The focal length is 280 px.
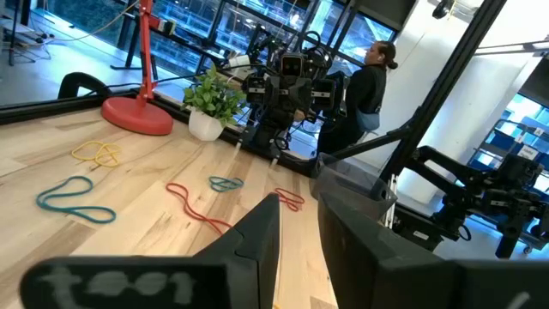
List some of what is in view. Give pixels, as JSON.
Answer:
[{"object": "person", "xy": [369, 86]}]

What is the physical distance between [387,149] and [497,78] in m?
3.676

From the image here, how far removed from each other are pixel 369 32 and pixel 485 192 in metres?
4.004

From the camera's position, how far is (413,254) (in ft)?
0.197

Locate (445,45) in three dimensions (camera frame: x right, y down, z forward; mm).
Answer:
(2208, -1451, 3585)

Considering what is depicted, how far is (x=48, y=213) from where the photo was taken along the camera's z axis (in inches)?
11.84

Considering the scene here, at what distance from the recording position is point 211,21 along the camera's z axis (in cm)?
426.3

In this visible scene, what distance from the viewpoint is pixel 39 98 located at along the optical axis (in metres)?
2.379

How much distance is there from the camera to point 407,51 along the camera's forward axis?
148.47 inches

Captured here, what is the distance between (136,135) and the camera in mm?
565

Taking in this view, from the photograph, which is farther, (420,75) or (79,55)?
(79,55)

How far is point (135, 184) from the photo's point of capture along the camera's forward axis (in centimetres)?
41.3

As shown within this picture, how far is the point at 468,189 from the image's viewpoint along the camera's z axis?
0.780m

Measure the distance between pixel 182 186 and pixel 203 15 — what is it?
14.674ft

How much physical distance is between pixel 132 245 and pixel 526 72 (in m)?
4.458

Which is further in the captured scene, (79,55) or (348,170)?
(79,55)

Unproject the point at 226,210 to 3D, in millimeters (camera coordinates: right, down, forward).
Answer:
(-82, 87, 454)

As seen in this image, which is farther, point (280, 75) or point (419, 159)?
point (419, 159)
